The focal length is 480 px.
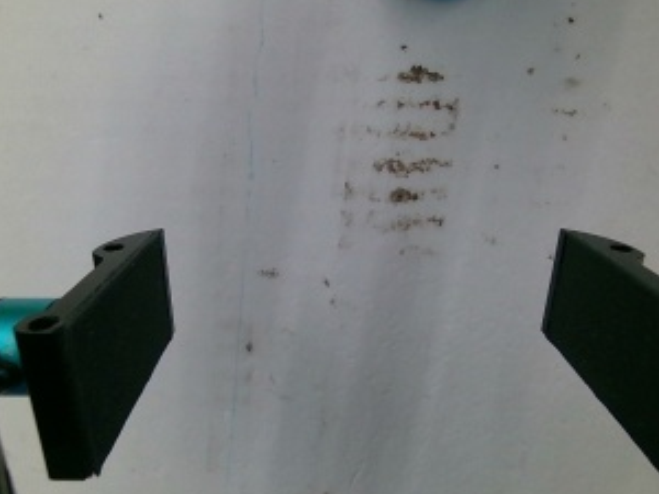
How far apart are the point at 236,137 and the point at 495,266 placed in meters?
0.111

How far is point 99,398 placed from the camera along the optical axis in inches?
2.91

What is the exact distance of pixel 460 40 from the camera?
0.175m

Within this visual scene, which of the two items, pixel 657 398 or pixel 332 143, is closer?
pixel 657 398

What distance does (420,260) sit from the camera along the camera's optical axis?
0.184 meters

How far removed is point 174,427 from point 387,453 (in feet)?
0.293

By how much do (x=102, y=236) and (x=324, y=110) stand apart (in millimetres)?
104

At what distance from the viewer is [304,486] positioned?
0.196 m

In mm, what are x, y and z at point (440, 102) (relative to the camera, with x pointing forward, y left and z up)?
(178, -41, 54)

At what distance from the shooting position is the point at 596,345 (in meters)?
0.090

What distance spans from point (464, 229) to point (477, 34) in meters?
0.071

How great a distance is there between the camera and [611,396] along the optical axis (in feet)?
0.282

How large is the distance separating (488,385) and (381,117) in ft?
0.363

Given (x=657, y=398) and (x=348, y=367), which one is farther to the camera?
(x=348, y=367)

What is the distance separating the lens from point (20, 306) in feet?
0.256

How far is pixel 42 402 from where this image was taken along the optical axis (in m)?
0.067

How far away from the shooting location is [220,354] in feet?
0.638

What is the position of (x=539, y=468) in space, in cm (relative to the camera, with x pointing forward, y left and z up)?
(18.7, -8.1, -8.6)

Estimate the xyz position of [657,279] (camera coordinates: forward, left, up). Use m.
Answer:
(0.080, -0.054, -0.005)

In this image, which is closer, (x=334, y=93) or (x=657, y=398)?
(x=657, y=398)

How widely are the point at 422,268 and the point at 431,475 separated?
8.3 cm
